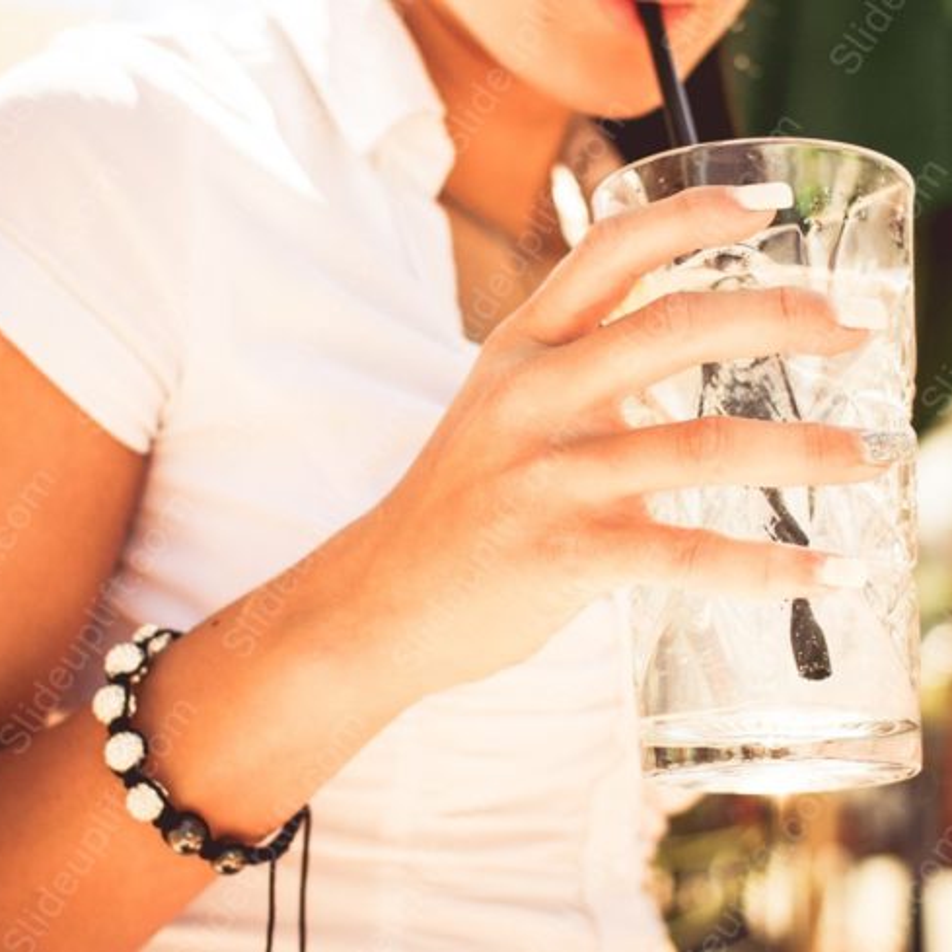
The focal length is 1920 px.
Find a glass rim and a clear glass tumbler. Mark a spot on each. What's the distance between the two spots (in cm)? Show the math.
Glass rim: at (764, 141), depth: about 43.1 cm
Clear glass tumbler: at (826, 641), depth: about 44.9 cm
Gap across the image: about 11.5 cm
Depth gap = 44.9 - 43.1 = 1.8 cm
Straight-line distance = sqrt(gap across the image^2 + depth gap^2) = sqrt(11.5^2 + 1.8^2) = 11.6 cm
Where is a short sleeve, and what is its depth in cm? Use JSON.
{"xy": [61, 226], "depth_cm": 49.2}
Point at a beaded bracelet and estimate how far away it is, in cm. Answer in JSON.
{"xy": [152, 791], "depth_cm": 43.6}
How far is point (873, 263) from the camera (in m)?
0.463
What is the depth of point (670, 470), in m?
0.385
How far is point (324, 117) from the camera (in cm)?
58.2
